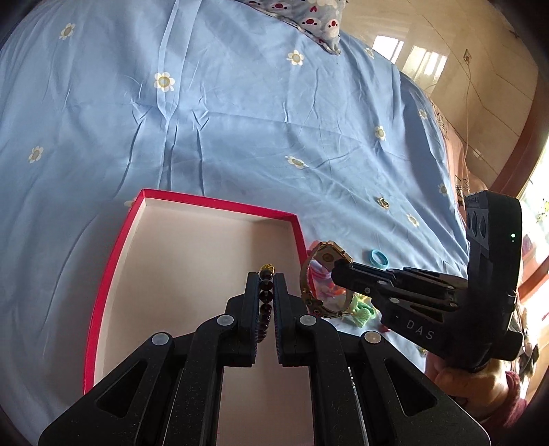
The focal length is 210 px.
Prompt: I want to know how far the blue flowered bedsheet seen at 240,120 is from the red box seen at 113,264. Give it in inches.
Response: Around 14.7 in.

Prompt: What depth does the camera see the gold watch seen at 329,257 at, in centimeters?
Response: It's 17.6 cm away.

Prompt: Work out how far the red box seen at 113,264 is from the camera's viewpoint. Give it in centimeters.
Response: The depth is 16.5 cm.

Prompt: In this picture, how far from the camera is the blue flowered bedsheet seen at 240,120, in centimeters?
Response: 41.3 cm, roughly.

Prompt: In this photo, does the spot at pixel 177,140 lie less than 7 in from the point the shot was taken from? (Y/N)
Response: N

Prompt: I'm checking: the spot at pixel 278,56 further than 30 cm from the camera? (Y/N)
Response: Y

